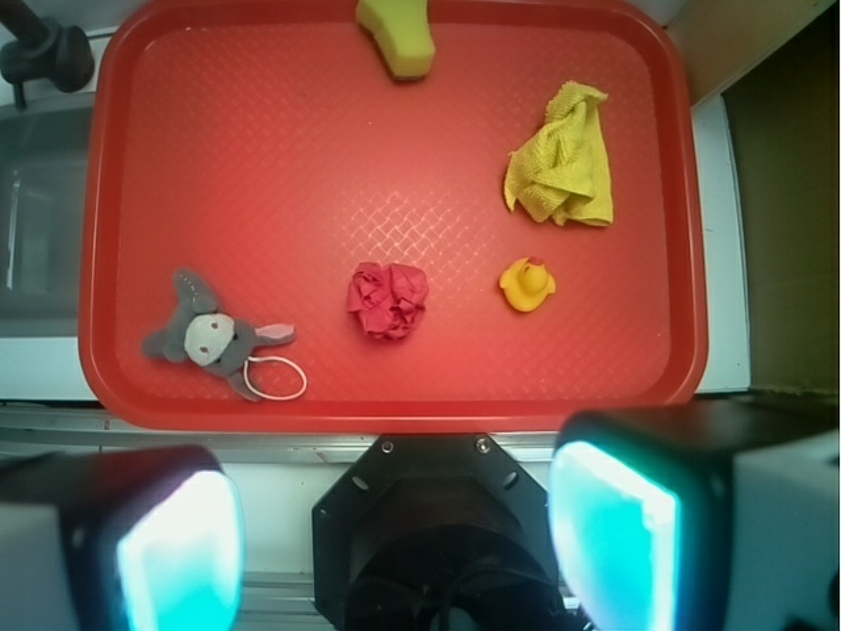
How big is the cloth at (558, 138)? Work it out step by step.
Actual size ≈ 8.4 cm
Edge pixels: (558, 92), (558, 224)
Apparent size = 224 − 92 = 132 px
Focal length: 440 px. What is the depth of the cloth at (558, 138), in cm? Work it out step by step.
Depth = focal length × actual size / apparent size = 440 × 8.4 / 132 = 28.0 cm
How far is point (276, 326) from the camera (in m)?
0.274
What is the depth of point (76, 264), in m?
0.287
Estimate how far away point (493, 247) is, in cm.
29.0
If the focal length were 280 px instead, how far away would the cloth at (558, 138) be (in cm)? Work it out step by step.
Depth = focal length × actual size / apparent size = 280 × 8.4 / 132 = 17.8 cm
